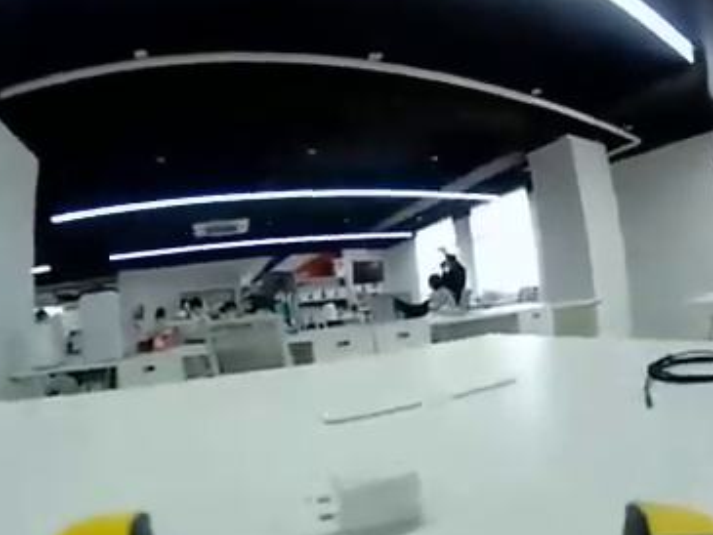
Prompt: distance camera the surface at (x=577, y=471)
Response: 24.3 centimetres

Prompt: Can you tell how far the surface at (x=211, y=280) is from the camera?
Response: 549.7 centimetres

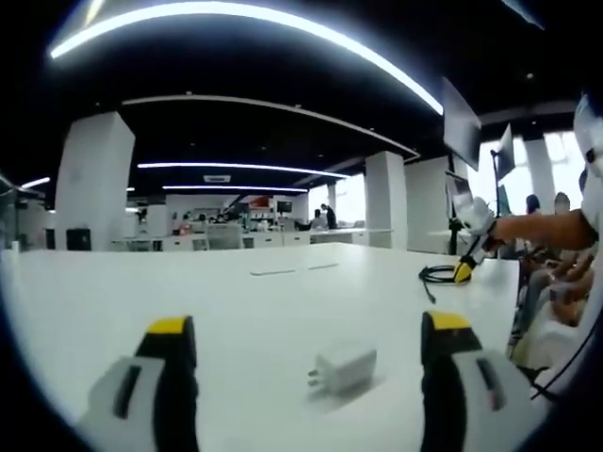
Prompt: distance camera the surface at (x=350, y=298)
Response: 36.3 centimetres

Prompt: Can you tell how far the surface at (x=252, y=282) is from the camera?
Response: 47.4 centimetres

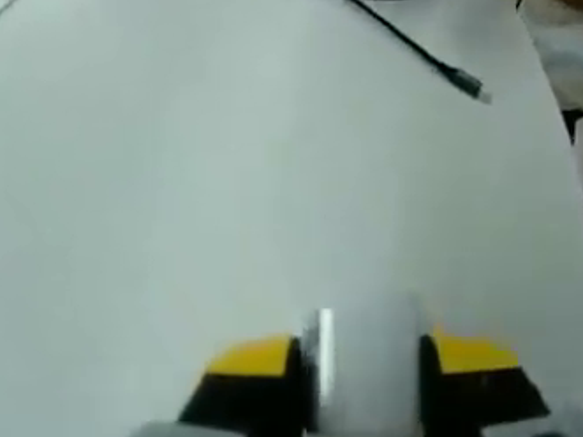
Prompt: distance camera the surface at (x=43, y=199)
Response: 17.2 centimetres

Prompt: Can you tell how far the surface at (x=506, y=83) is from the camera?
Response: 19.4 centimetres

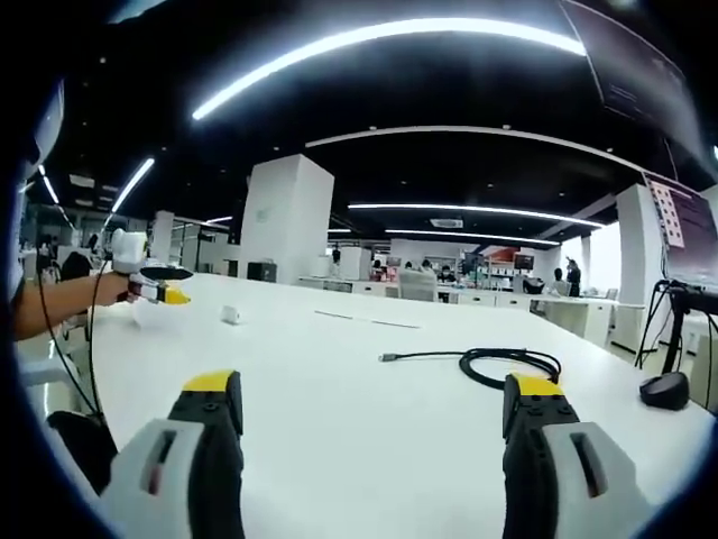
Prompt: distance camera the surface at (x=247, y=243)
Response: 343.3 centimetres

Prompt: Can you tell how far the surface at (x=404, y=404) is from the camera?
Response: 20.8 centimetres

